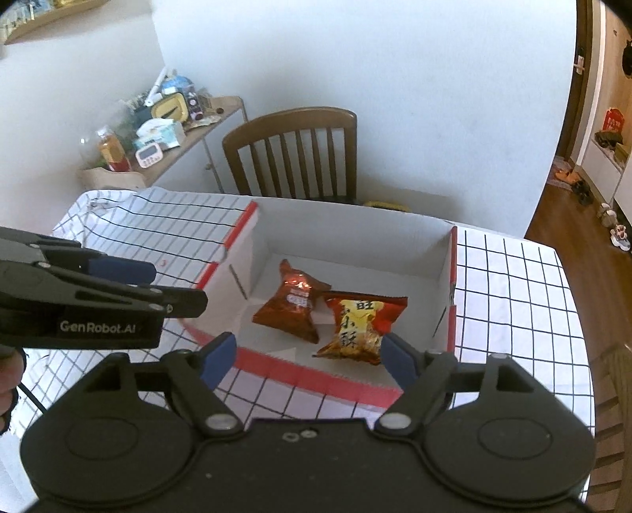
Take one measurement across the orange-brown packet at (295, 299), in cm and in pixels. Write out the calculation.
Real span ≈ 7.7 cm
Edge pixels: (284, 331), (305, 273)
Span in pixels = √((305 - 284)² + (331 - 273)²) = 62 px
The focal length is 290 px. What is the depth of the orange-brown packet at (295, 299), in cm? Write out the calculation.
Depth = focal length × real span / span in pixels = 290 × 7.7 / 62 = 36.0 cm
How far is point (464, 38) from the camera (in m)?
0.630
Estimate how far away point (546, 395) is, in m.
0.053
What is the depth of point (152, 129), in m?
0.776
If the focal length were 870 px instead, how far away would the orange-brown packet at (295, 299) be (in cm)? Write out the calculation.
Depth = focal length × real span / span in pixels = 870 × 7.7 / 62 = 108.0 cm
